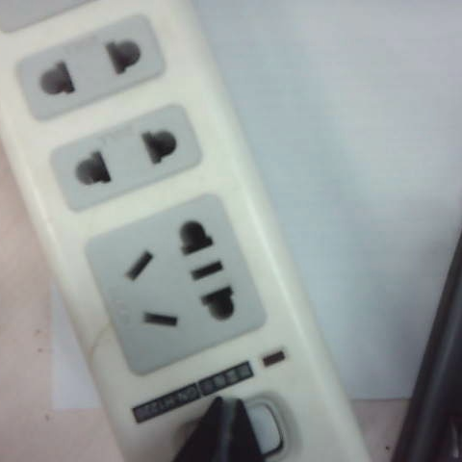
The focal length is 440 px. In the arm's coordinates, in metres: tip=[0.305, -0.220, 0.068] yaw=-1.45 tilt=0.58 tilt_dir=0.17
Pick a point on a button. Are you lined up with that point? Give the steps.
Button: at (266, 427)
Spot straight below the gripper: (232, 396)
Offset right in the picture ≈ 0.008 m
Offset up in the picture ≈ -0.007 m
Picture right, in the arm's axes = (cos(yaw), sin(yaw)) = (cos(-1.45), sin(-1.45)) = (0.121, -0.993)
Picture up, in the arm's axes = (-sin(yaw), cos(yaw)) = (0.993, 0.121)
Move = offset right × picture right + offset up × picture up = 0.008 × (0.121, -0.993) + (-0.007) × (0.993, 0.121) = (-0.006, -0.009) m
Goal = tip + move = (0.305, -0.220) + (-0.006, -0.009) = (0.299, -0.229) m
Distance to move = √((-0.006)² + (-0.009)²) = 0.011 m
Lined up (within 0.02 m)? 0.011 < 0.02, so yes
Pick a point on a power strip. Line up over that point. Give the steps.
Power strip: at (115, 120)
Spot straight below the gripper: (232, 396)
Offset right in the picture ≈ -0.030 m
Offset up in the picture ≈ 0.064 m
Picture right, in the arm's axes = (cos(yaw), sin(yaw)) = (cos(-1.45), sin(-1.45)) = (0.121, -0.993)
Picture up, in the arm's axes = (-sin(yaw), cos(yaw)) = (0.993, 0.121)
Move = offset right × picture right + offset up × picture up = -0.030 × (0.121, -0.993) + 0.064 × (0.993, 0.121) = (0.060, 0.038) m
Goal = tip + move = (0.305, -0.220) + (0.060, 0.038) = (0.365, -0.182) m
Distance to move = √(0.060² + 0.038²) = 0.071 m
Lined up before moving (within 0.02 m)? 0.071 ≥ 0.02, so no
